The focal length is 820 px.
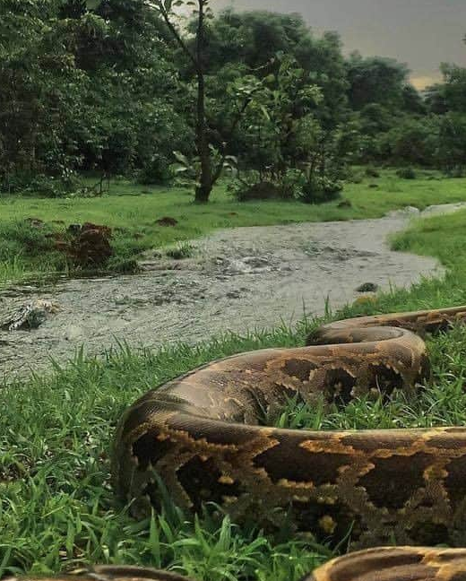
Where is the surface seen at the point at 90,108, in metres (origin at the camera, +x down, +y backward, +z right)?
(-1.52, -6.71, -1.18)

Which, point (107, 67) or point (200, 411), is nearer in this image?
point (200, 411)

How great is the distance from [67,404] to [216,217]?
4138 millimetres

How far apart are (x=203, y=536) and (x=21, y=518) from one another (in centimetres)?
50

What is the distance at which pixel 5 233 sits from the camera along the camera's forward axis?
5.40 meters

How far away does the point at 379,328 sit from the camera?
3392mm

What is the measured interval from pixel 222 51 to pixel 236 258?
11.1 feet

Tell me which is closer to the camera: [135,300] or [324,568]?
[324,568]

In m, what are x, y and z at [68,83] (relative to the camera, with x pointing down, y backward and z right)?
(-1.72, -6.70, -1.37)

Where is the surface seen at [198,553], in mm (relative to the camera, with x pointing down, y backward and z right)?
(605, -1932, -81)

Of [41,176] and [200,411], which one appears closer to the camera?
[200,411]

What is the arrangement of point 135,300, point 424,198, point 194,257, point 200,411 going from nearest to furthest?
point 200,411 < point 135,300 < point 194,257 < point 424,198

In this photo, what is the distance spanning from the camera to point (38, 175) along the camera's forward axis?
6.31 metres

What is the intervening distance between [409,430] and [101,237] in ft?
12.7

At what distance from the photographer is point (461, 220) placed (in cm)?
742

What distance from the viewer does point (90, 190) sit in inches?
255

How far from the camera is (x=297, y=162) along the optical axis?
9.71 meters

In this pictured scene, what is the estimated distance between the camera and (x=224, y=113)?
8.17 metres

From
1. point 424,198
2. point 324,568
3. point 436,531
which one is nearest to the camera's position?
point 324,568

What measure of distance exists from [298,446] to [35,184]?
4.66 m

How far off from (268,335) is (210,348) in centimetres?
29

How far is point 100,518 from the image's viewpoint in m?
2.10

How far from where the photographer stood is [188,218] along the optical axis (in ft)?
21.6
